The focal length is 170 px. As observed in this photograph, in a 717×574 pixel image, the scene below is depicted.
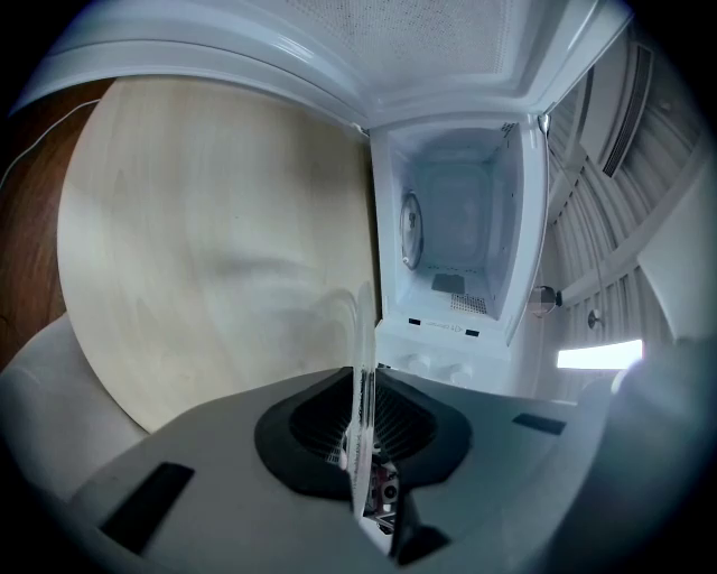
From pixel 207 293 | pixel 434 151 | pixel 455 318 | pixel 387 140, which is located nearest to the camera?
pixel 207 293

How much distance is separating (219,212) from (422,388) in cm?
16.9

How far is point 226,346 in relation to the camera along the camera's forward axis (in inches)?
4.38

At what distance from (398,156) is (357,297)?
0.254m

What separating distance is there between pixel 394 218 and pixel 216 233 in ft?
0.769

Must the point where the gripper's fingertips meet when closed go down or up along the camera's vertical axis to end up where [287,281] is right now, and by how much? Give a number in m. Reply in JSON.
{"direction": "up", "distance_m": 0.058}

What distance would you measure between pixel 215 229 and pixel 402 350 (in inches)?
12.67

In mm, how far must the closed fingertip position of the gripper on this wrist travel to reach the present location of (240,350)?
109

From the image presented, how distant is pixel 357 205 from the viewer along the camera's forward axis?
24.6cm

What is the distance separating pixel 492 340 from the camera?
234 mm

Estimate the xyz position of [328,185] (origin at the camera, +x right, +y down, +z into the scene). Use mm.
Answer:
(-37, -122, 186)

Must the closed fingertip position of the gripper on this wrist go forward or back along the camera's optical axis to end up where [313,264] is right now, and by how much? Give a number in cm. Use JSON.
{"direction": "forward", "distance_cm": 7.6}

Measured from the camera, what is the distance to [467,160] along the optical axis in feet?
1.041

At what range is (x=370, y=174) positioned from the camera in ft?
0.862

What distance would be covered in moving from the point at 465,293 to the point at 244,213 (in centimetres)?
37.9

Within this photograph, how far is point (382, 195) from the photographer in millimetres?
241

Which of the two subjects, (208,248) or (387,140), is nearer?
(208,248)

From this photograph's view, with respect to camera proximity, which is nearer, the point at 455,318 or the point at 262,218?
the point at 262,218

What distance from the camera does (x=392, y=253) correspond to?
10.93 inches

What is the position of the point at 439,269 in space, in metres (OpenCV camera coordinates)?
(0.222, -0.047, 0.442)

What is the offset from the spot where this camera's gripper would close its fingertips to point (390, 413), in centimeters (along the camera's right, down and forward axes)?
(0.9, 1.6, -3.0)

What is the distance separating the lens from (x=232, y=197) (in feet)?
0.331

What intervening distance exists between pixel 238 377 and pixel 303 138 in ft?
0.787

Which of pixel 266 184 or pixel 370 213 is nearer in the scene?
pixel 266 184

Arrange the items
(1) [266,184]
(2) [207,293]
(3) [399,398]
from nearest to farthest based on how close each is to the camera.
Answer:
(3) [399,398] < (2) [207,293] < (1) [266,184]

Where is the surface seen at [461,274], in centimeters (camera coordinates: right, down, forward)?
(26.7, -3.3, 40.7)

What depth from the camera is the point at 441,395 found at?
0.067m
